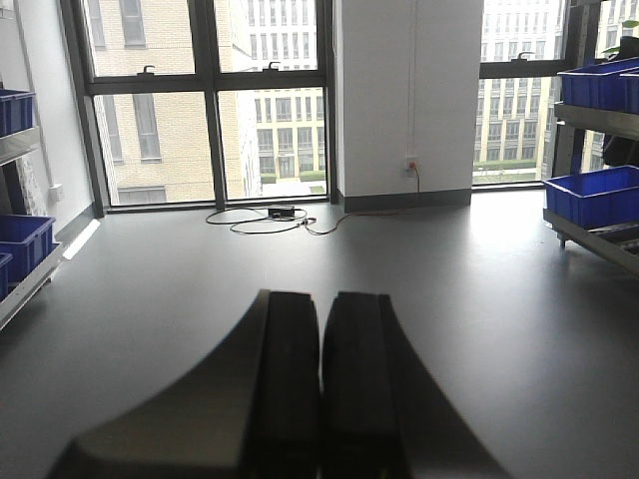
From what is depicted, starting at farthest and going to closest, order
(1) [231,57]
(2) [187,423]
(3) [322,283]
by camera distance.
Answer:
(1) [231,57] > (3) [322,283] > (2) [187,423]

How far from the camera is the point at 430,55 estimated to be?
116.59 inches

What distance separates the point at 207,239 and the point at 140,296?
70.2cm

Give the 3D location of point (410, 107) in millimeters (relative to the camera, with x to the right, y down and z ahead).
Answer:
(618, -677, 3034)

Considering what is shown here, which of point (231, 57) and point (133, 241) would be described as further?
point (231, 57)

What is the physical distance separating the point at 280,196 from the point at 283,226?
51.3 cm

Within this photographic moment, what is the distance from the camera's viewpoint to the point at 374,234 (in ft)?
9.142

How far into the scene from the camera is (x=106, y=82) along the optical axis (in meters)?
3.196

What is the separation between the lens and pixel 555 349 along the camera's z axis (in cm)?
167.1

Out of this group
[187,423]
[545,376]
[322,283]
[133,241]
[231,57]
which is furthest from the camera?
[231,57]

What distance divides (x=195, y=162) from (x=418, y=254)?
5.629 ft

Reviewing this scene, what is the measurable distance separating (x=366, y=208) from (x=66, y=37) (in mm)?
2153

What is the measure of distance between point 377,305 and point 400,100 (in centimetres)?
305.2

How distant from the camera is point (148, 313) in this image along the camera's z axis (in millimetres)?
2038

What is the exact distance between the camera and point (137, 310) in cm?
207.1

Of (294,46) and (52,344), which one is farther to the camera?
(294,46)

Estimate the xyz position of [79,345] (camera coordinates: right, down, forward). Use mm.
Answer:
(-863, 482, 1837)

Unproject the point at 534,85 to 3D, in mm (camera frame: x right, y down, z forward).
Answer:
(1514, -891, 3346)

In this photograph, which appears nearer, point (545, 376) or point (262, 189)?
point (545, 376)

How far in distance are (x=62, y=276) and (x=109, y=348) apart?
32.62 inches

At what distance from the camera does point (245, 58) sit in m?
3.215

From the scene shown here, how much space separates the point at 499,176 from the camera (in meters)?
3.510

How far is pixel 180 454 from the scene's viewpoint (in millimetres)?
62
